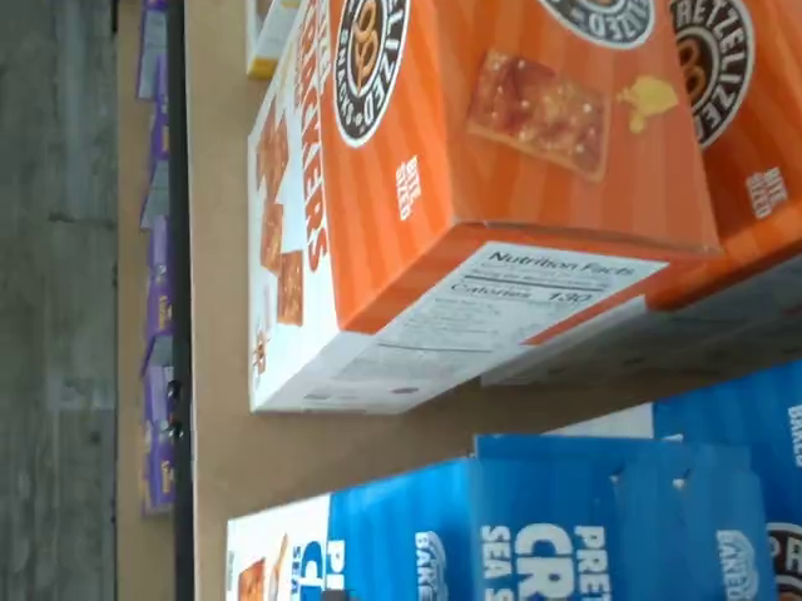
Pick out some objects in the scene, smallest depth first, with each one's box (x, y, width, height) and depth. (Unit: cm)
1. blue cracker box: [226, 456, 550, 145]; 13.5 cm
2. orange cracker box: [248, 0, 470, 412]; 16.2 cm
3. blue cracker box: [559, 362, 243, 238]; 21.6 cm
4. orange cracker box: [484, 0, 318, 383]; 23.4 cm
5. white and yellow box: [246, 0, 55, 79]; 35.0 cm
6. purple box: [142, 367, 33, 148]; 74.4 cm
7. purple box: [144, 215, 29, 153]; 79.3 cm
8. purple box: [137, 0, 31, 100]; 91.6 cm
9. purple box: [140, 55, 29, 174]; 93.9 cm

